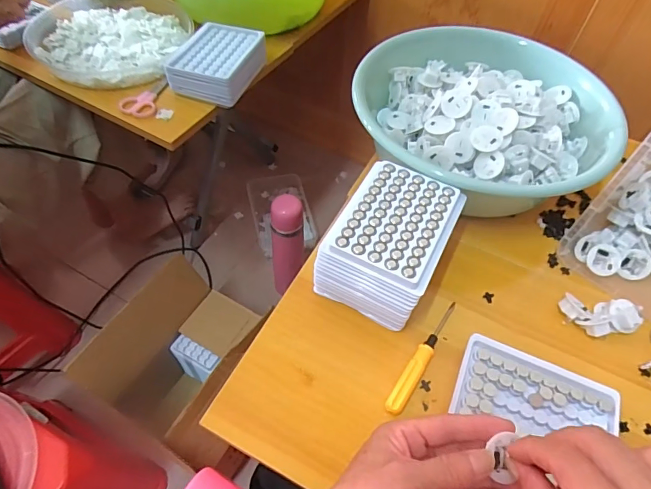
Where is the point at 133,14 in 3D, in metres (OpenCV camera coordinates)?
(-0.280, -0.335, 0.627)

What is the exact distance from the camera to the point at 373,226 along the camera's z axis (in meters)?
0.38

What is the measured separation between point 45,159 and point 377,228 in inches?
20.70

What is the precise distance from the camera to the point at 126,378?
2.264 feet

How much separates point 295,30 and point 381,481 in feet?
2.12

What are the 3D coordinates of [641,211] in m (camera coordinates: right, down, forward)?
(0.329, -0.035, 0.449)

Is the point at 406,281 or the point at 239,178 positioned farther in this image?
the point at 239,178

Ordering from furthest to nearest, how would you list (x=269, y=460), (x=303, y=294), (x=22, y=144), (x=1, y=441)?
(x=22, y=144)
(x=1, y=441)
(x=303, y=294)
(x=269, y=460)

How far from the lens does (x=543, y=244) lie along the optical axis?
0.48m

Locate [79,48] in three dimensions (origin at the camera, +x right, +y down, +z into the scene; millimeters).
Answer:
(-340, -271, 595)

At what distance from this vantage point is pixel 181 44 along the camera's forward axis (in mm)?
594

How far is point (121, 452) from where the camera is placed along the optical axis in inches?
24.82

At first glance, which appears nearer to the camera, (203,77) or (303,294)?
(303,294)

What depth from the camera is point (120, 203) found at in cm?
87.4

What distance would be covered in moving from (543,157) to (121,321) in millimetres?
635

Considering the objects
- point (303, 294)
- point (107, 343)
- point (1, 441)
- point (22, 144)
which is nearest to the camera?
point (303, 294)

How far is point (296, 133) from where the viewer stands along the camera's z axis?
108.0 centimetres

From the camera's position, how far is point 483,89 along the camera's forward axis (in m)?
0.49

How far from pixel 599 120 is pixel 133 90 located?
57.5cm

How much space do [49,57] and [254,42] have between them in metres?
0.27

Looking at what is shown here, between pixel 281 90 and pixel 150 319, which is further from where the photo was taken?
pixel 281 90

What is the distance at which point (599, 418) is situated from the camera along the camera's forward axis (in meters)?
0.36

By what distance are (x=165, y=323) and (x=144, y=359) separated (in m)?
0.07
